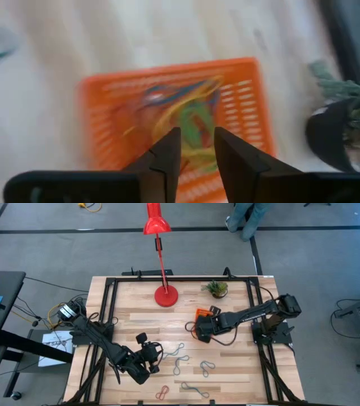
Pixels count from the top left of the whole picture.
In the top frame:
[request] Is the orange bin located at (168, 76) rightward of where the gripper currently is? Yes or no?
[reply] No
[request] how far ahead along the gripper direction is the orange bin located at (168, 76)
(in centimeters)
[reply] Approximately 5.8 cm.
